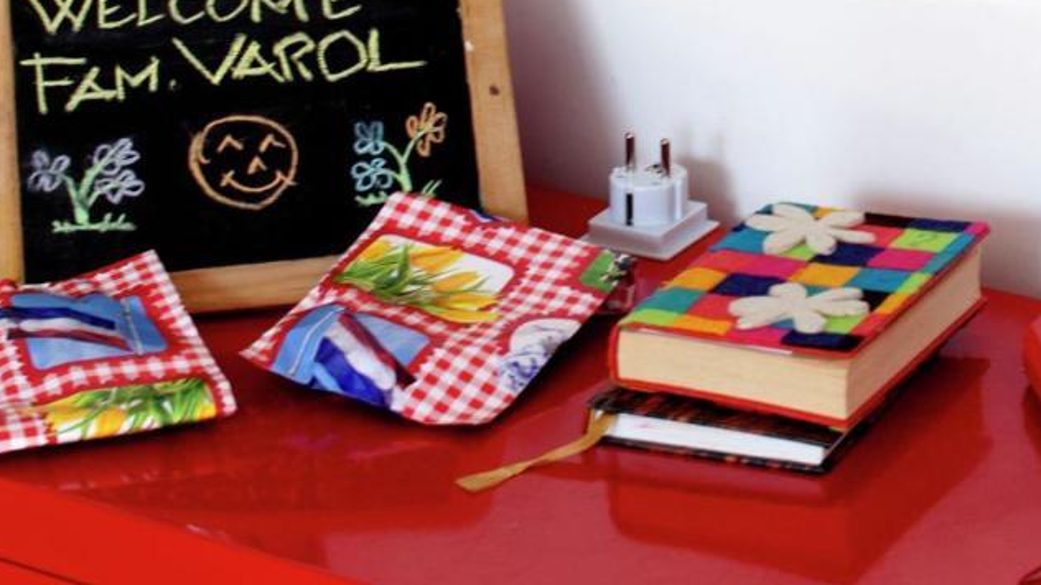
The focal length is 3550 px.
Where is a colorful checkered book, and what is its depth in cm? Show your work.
Location: (806, 312)
Endpoints: (611, 360), (980, 264)
Span in the image = sqrt((980 - 611)**2 + (360 - 264)**2) = 381 px
True span ~ 17.3 cm
Distance = focal length * true span / span in the image = 3550 * 17.3 / 381 = 161.2 cm
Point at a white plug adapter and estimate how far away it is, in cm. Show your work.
Location: (649, 208)
Endpoints: (638, 254), (666, 140)
Span in the image = sqrt((666 - 638)**2 + (254 - 140)**2) = 117 px
True span ~ 5.9 cm
Distance = focal length * true span / span in the image = 3550 * 5.9 / 117 = 179.0 cm
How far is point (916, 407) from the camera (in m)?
1.643
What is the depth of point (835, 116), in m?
1.810
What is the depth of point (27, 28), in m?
1.694
